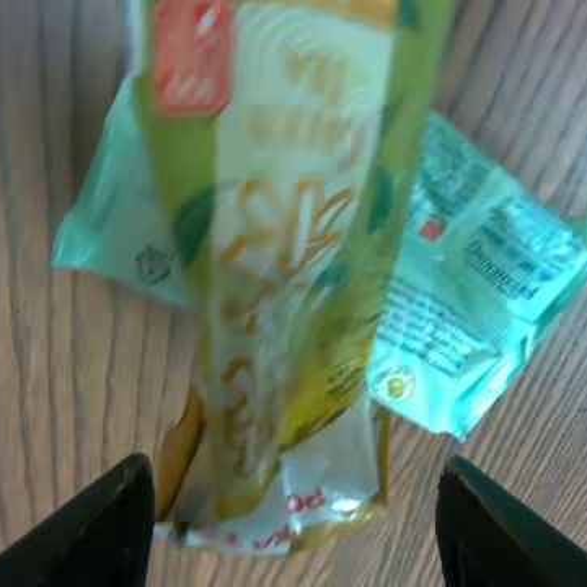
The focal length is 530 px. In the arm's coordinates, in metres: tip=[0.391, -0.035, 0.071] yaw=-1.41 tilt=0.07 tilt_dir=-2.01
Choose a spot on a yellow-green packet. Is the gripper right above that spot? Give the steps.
Yellow-green packet: at (284, 294)
Spot straight below the gripper: (292, 485)
Error right in the image ≈ 0.000 m
Error up in the image ≈ 0.036 m
Image right, in the arm's axes = (cos(yaw), sin(yaw)) = (cos(-1.41), sin(-1.41)) = (0.160, -0.987)
Image up, in the arm's axes = (-sin(yaw), cos(yaw)) = (0.987, 0.160)
Move = error right × image right + error up × image up = 0.000 × (0.160, -0.987) + 0.036 × (0.987, 0.160) = (0.036, 0.006) m
Target = tip + move = (0.391, -0.035) + (0.036, 0.006) = (0.427, -0.029) m
Length of the move = √(0.036² + 0.006²) = 0.036 m
Lined up (within 0.02 m)? 0.036 ≥ 0.02, so no
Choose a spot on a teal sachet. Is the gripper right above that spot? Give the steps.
Teal sachet: at (493, 310)
Spot straight below the gripper: (292, 485)
Error right in the image ≈ 0.049 m
Error up in the image ≈ 0.014 m
Image right, in the arm's axes = (cos(yaw), sin(yaw)) = (cos(-1.41), sin(-1.41)) = (0.160, -0.987)
Image up, in the arm's axes = (-sin(yaw), cos(yaw)) = (0.987, 0.160)
Move = error right × image right + error up × image up = 0.049 × (0.160, -0.987) + 0.014 × (0.987, 0.160) = (0.022, -0.046) m
Target = tip + move = (0.391, -0.035) + (0.022, -0.046) = (0.413, -0.081) m
Length of the move = √(0.022² + (-0.046)²) = 0.051 m
Lined up (within 0.02 m)? 0.051 ≥ 0.02, so no
